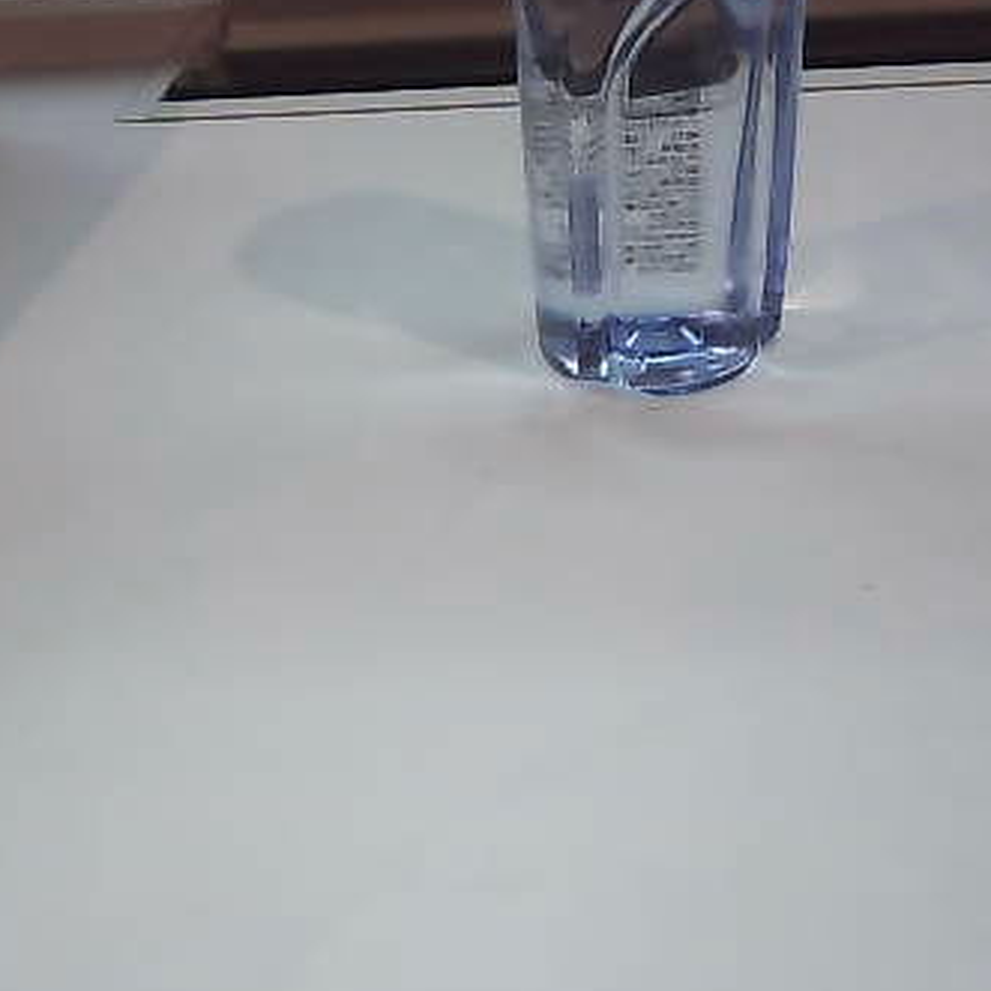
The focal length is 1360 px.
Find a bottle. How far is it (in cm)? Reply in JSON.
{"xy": [660, 85], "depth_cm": 28.5}
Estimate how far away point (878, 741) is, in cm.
24.5
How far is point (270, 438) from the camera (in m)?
0.338
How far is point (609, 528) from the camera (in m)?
0.298
